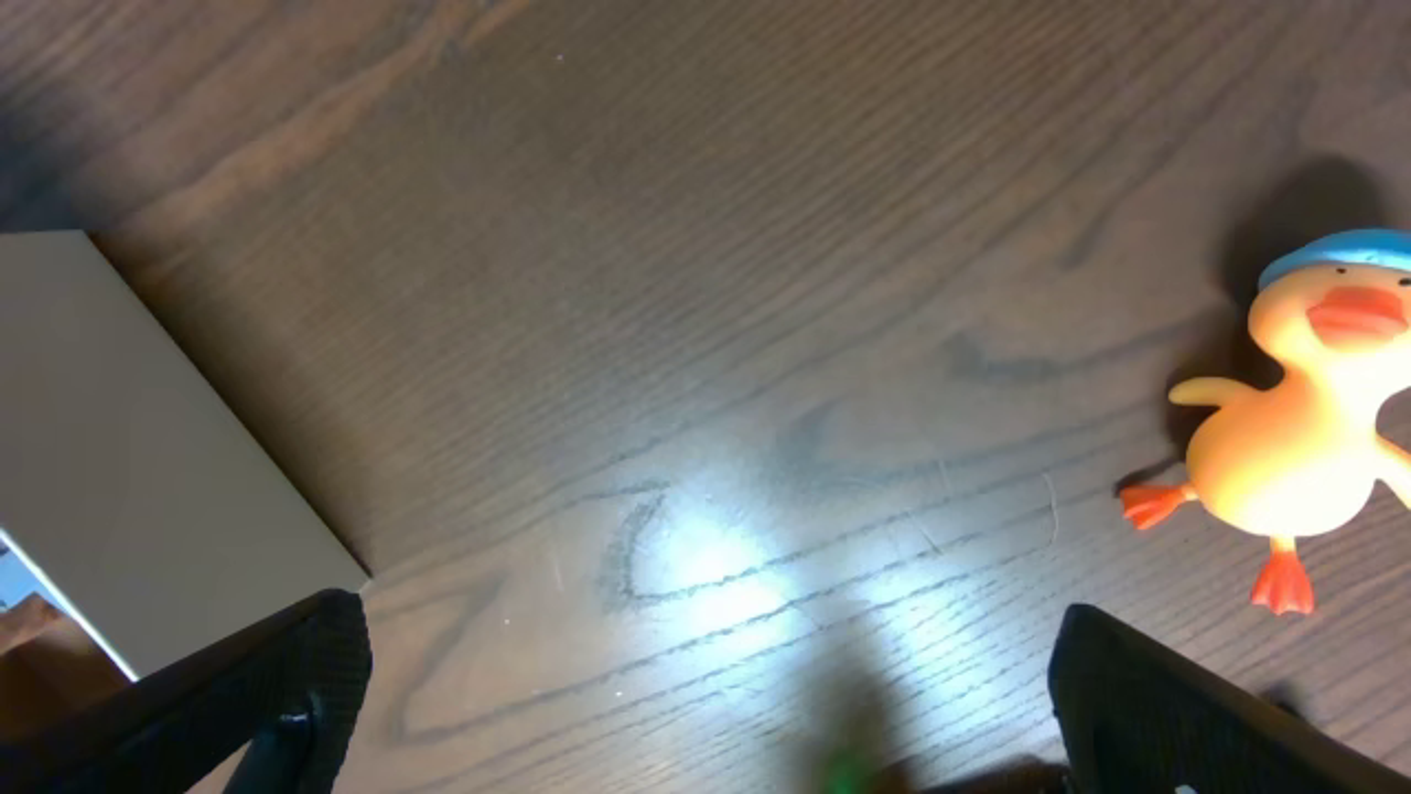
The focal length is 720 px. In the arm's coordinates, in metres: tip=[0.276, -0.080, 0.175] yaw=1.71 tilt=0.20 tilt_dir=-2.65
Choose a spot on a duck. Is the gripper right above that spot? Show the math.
Duck: pixel (1290, 455)
Going straight down, the gripper lands at: (736, 366)
Error right in the picture ≈ 0.180 m
Error up in the picture ≈ -0.017 m
Picture right, in the arm's axes = (cos(yaw), sin(yaw)) = (cos(1.71), sin(1.71)) = (-0.139, 0.990)
Picture up, in the arm's axes = (-sin(yaw), cos(yaw)) = (-0.990, -0.139)
Move = error right * picture right + error up * picture up = 0.180 * (-0.139, 0.990) + (-0.017) * (-0.990, -0.139) = (-0.008, 0.181) m
Target = tip + move = (0.276, -0.080) + (-0.008, 0.181) = (0.268, 0.101) m
Distance to move = sqrt((-0.008)^2 + 0.181^2) = 0.181 m
Lined up (within 0.02 m)? 0.181 >= 0.02, so no
